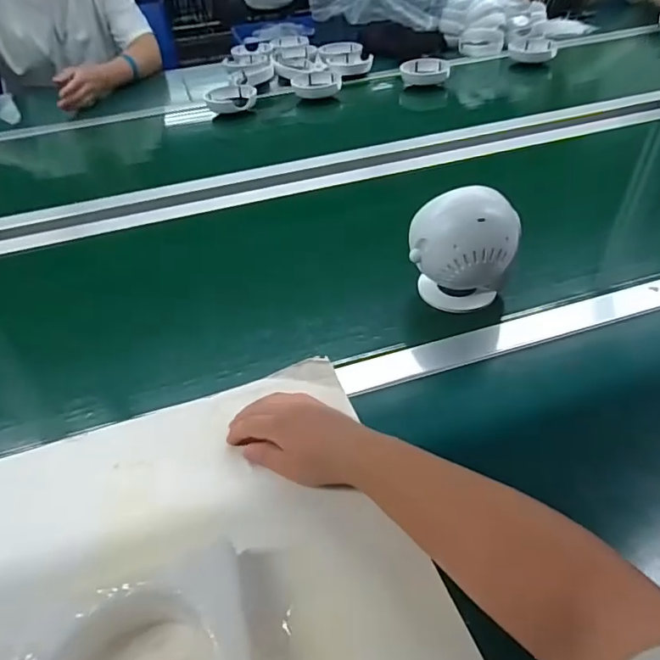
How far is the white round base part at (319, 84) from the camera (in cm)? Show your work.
Endpoints: (291, 88), (342, 81)
Real size ≈ 12.4 cm
Size in pixels = √((342 - 291)² + (88 - 81)²) = 51 px
Focal length ≈ 490 px
Depth = focal length × real size / size in pixels = 490 × 12.4 / 51 = 119.1 cm
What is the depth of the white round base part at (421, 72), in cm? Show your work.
Endpoints: (400, 74), (450, 69)
Real size ≈ 12.5 cm
Size in pixels = √((450 - 400)² + (74 - 69)²) = 50 px
Depth = focal length × real size / size in pixels = 490 × 12.5 / 50 = 122.5 cm
